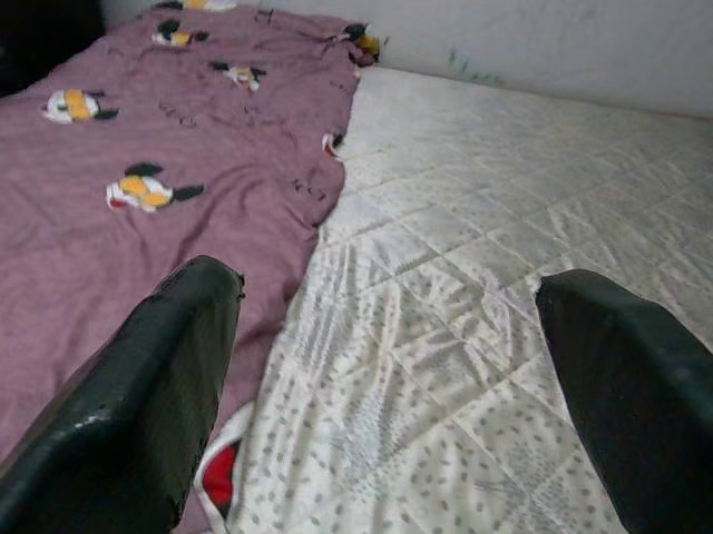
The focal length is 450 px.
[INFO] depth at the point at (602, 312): 0.077m.
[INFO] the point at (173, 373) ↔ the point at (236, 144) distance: 0.770m.
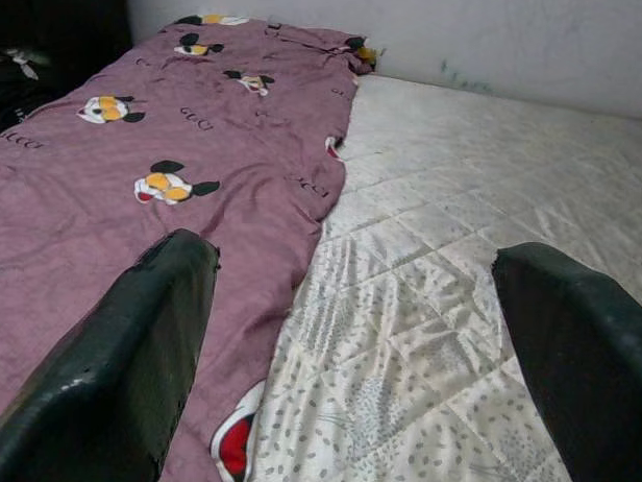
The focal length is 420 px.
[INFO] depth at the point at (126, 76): 0.981m.
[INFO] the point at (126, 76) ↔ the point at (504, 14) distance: 0.982m.
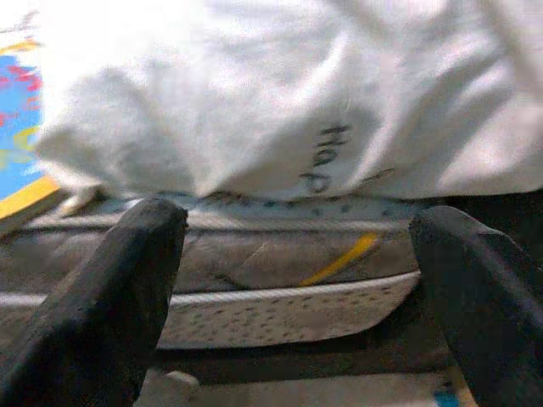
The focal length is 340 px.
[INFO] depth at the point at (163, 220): 0.083m.
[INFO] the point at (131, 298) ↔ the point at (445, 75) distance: 0.175m.
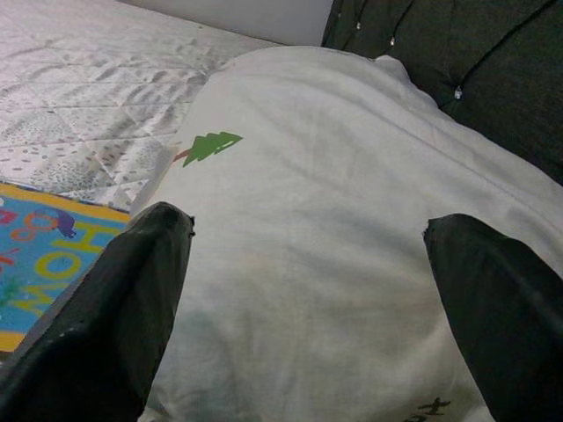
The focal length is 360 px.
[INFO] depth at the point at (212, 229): 0.208m.
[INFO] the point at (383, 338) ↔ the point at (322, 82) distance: 0.218m.
